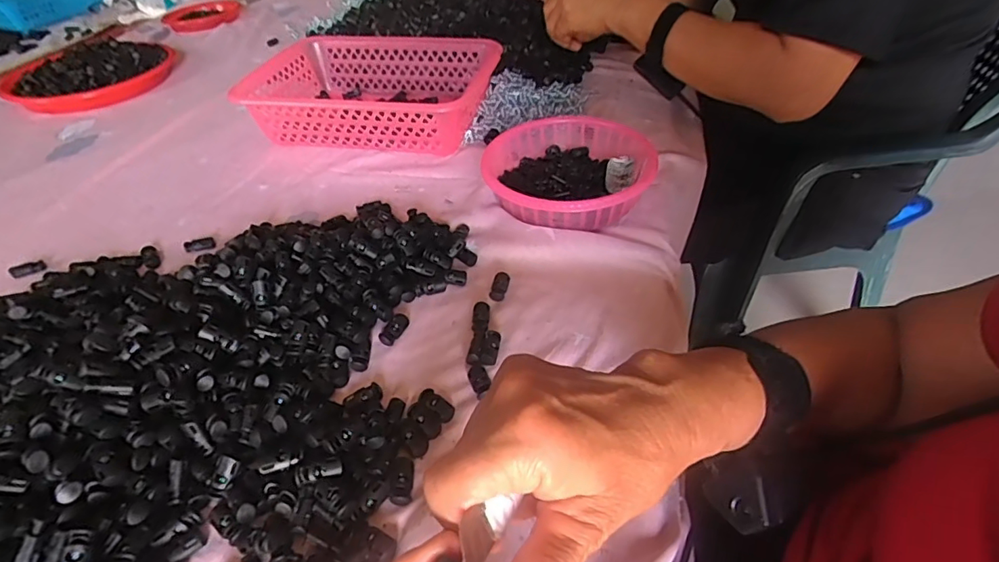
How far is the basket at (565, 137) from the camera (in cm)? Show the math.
Opposite edges: (480, 173), (658, 173)
True span ~ 18.4 cm
Span in pixels = 658 - 480 = 178 px
Focal length ~ 520 px
Distance from the camera = focal length * true span / span in pixels = 520 * 18.4 / 178 = 53.8 cm
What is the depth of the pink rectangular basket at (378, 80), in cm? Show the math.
Opposite edges: (237, 83), (483, 99)
True span ~ 33.0 cm
Span in pixels = sqrt((483 - 237)**2 + (99 - 83)**2) = 247 px
Distance from the camera = focal length * true span / span in pixels = 520 * 33.0 / 247 = 69.5 cm
